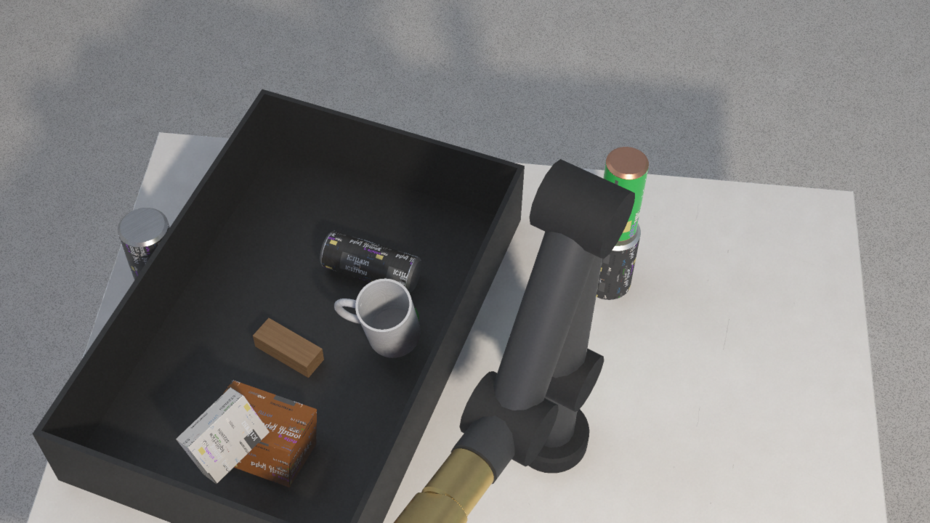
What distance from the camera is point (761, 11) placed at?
3.19 metres

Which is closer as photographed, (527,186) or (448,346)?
(448,346)

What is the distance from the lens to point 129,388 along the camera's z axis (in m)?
1.64

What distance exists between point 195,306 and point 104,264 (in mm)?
1071

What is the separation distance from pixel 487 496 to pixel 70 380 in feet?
1.73

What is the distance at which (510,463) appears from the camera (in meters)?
1.58

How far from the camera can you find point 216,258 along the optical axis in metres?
1.76

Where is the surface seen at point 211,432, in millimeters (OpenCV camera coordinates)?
(-292, 197, 1440)

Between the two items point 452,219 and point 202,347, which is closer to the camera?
point 202,347

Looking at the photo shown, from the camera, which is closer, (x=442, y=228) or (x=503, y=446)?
(x=503, y=446)

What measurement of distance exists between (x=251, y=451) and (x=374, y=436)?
16.5 centimetres

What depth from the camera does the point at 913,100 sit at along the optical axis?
300.9 centimetres

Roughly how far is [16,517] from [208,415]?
3.585ft

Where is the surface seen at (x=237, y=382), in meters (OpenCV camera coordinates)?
(-0.285, 0.152, 1.567)

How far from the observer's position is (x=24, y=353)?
2565 millimetres

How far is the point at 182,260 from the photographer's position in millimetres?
1694

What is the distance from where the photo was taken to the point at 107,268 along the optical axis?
8.840ft
